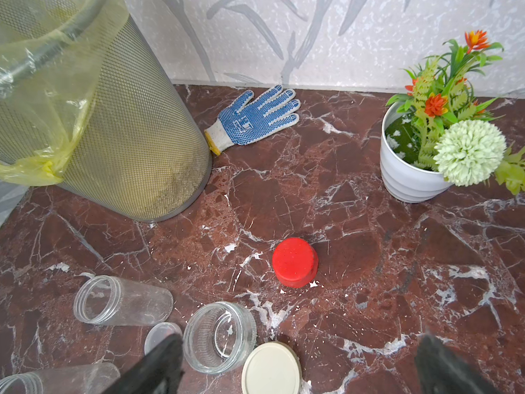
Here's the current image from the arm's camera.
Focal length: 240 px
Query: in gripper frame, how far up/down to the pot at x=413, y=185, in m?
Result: down by 0.028 meters
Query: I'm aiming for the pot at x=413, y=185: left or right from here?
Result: right
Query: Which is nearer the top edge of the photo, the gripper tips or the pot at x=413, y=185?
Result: the pot at x=413, y=185
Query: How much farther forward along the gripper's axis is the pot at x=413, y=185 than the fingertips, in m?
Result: ~0.243 meters
